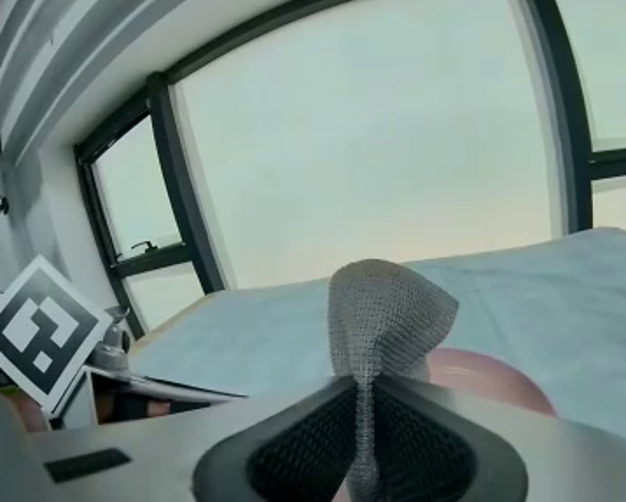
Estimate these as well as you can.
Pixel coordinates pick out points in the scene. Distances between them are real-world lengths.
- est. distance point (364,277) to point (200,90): 56 in
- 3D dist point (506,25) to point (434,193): 29 in
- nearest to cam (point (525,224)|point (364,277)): Point (364,277)
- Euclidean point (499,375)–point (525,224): 35 in
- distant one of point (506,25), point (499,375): Point (506,25)
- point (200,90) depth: 45 in
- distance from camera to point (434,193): 36 in
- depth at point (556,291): 13 in
